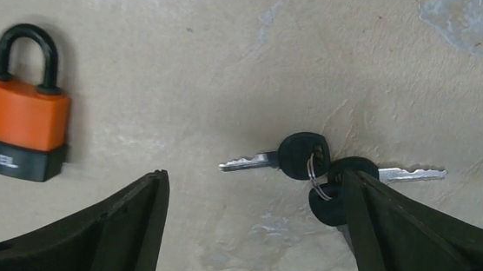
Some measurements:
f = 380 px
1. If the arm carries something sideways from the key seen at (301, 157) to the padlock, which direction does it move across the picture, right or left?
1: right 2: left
2
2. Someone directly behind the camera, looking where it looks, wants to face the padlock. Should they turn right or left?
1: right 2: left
2
